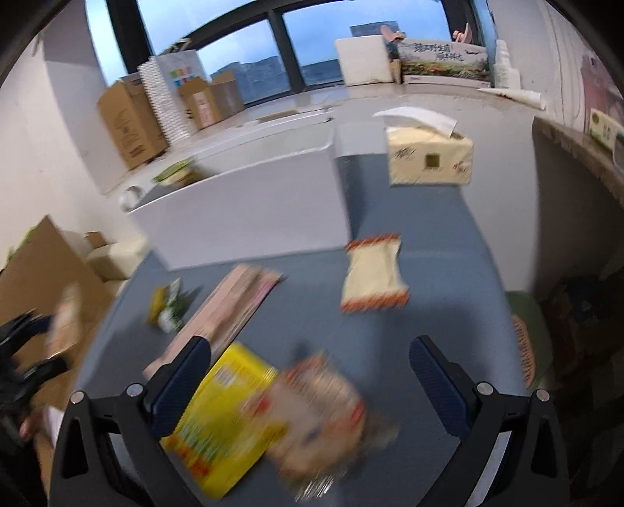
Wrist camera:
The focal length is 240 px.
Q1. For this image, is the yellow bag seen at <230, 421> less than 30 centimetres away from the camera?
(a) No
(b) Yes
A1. b

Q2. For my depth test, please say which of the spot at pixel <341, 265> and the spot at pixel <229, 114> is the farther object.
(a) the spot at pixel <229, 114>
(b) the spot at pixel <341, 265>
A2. a

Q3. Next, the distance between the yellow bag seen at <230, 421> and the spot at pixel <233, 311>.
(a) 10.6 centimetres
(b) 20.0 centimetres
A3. a

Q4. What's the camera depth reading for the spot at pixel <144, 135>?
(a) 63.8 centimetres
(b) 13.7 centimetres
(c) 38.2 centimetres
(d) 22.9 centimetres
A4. a

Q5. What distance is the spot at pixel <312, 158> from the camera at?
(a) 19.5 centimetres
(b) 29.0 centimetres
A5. a

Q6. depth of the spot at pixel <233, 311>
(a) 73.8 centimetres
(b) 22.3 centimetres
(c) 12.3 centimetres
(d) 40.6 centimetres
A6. b

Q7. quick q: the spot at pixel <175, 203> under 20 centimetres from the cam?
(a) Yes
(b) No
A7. b

